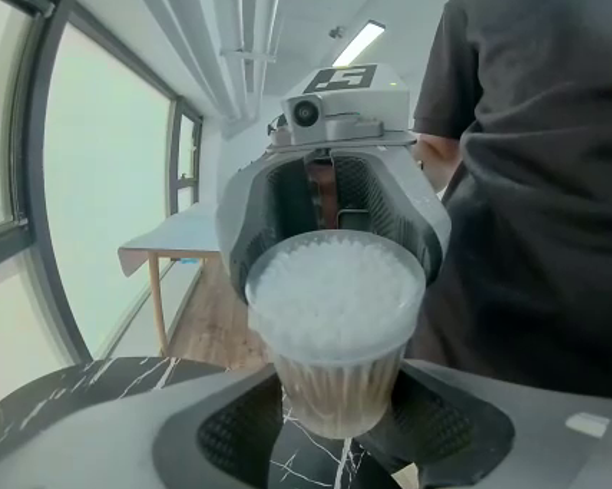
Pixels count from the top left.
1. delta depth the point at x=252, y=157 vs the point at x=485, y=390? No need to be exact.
Roughly 3457 mm.
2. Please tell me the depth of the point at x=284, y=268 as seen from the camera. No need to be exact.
Roughly 85 mm.
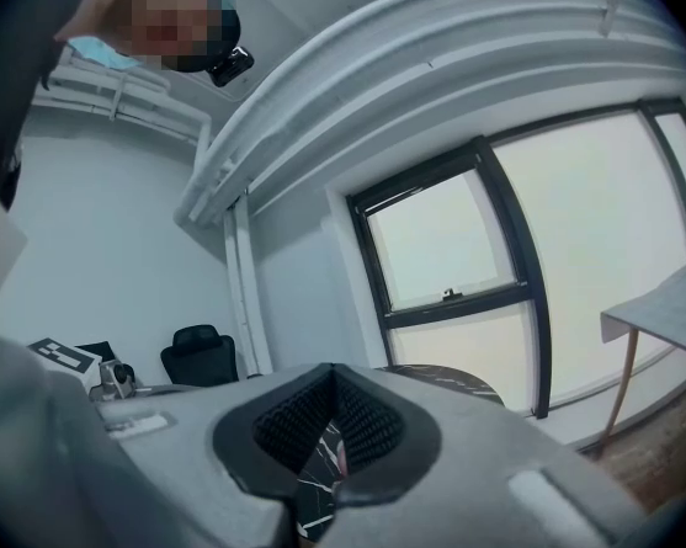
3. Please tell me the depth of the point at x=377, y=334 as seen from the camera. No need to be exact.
Roughly 1096 mm.
